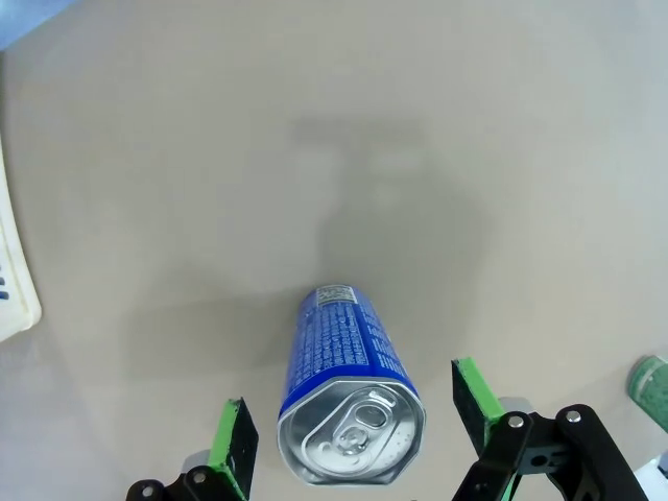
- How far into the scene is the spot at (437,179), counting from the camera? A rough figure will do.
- 22 cm
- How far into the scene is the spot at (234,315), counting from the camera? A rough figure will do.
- 23 cm
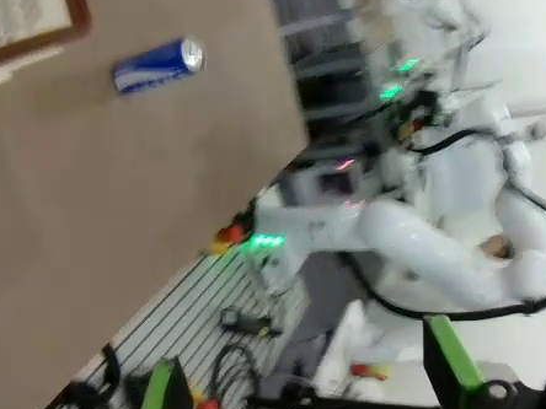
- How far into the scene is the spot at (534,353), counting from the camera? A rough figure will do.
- 267 cm
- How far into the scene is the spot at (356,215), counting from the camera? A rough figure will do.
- 102 cm
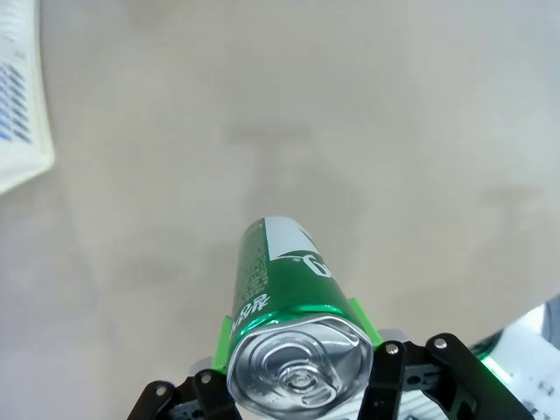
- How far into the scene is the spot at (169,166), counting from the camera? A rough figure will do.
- 27 cm
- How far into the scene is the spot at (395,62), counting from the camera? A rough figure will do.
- 28 cm
